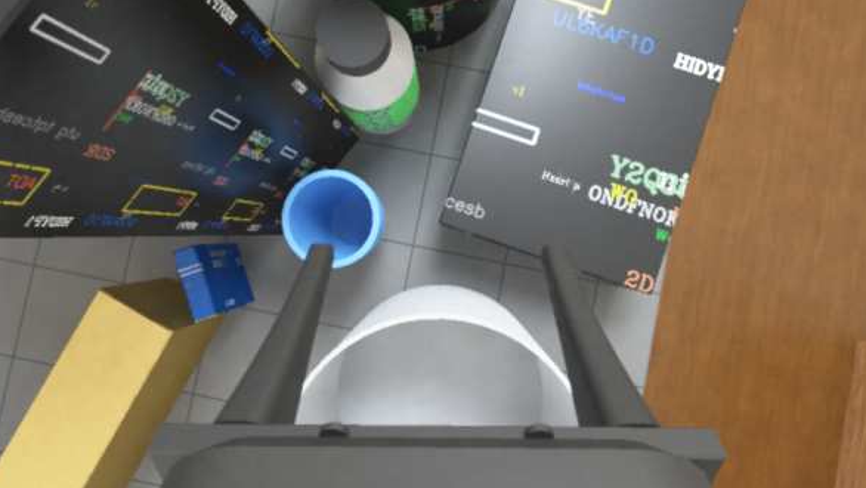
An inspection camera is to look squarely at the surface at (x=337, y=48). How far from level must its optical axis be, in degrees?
90
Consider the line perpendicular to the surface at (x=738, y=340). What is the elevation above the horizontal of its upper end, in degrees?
90
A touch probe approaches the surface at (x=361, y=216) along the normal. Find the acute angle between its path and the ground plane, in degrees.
90
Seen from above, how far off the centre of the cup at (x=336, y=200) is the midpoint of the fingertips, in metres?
0.053
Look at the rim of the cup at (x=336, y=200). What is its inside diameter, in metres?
0.040
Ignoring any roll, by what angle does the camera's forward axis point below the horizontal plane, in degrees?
88
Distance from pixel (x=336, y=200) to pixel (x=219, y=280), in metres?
0.076
